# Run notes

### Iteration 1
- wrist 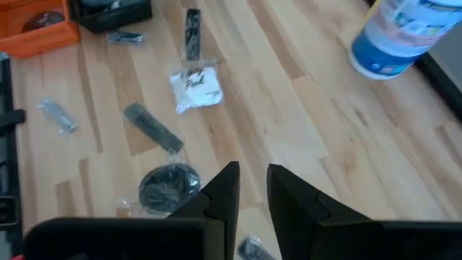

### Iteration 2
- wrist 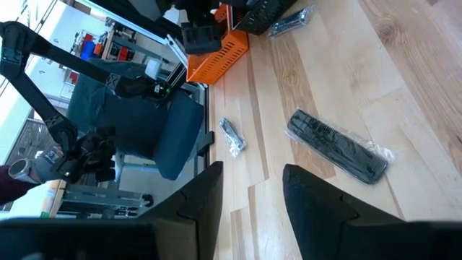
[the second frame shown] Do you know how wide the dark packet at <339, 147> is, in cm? 3.6 cm
